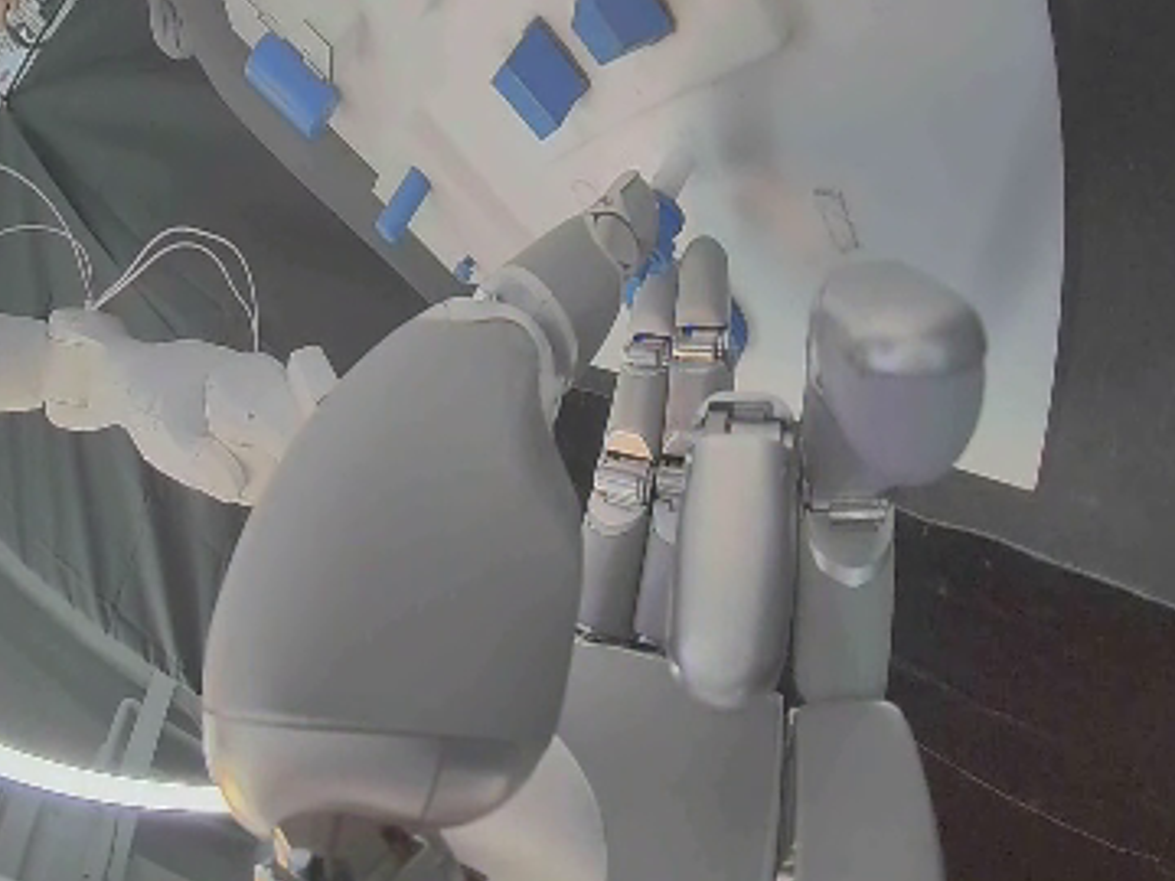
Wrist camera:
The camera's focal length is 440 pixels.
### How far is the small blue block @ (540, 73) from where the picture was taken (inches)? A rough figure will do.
About 4 inches.

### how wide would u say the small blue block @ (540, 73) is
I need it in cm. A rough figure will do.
2 centimetres wide.

